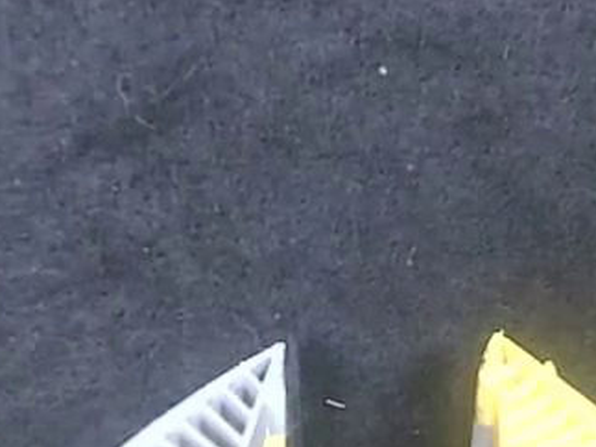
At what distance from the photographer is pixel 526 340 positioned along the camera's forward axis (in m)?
0.134

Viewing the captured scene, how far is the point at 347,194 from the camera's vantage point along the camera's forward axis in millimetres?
130

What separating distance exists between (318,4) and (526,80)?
0.113 ft

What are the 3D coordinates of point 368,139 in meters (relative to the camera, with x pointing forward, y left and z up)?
(0.129, -0.011, 0.013)

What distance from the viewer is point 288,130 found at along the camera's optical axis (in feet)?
0.420

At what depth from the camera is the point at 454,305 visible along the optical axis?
0.434ft

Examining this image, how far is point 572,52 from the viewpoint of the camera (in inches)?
5.12

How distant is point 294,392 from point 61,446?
0.034 meters

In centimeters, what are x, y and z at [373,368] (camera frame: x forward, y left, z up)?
(13.2, -1.2, -2.3)

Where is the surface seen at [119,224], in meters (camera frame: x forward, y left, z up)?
(0.128, 0.026, 0.000)

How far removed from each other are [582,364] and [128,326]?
73 mm

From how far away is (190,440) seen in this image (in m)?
0.102

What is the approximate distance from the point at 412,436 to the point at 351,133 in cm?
5.0

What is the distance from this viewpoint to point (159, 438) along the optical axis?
10.2cm

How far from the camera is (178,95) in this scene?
12.7 cm

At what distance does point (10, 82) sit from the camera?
0.125 metres

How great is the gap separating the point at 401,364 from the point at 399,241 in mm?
20
